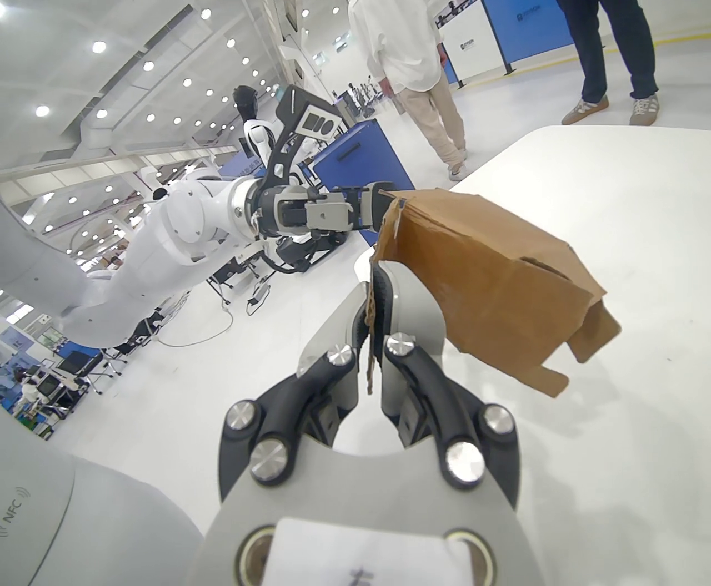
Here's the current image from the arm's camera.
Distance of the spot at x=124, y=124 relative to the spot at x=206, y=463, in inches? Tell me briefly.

The distance from the spot at x=206, y=463 to the spot at x=124, y=124 is 265.3 inches.

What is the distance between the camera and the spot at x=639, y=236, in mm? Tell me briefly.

The spot at x=639, y=236 is at a depth of 313 millimetres.

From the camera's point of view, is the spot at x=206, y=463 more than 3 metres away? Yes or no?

no

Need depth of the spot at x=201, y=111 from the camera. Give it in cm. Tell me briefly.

Measured from the camera, the spot at x=201, y=111 is 573.2 centimetres away.

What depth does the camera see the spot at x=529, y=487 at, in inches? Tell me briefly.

Measured from the camera, the spot at x=529, y=487 is 8.4 inches away.

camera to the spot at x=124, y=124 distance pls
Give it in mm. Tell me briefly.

The z-distance from the camera to the spot at x=124, y=124 is 4964 millimetres.

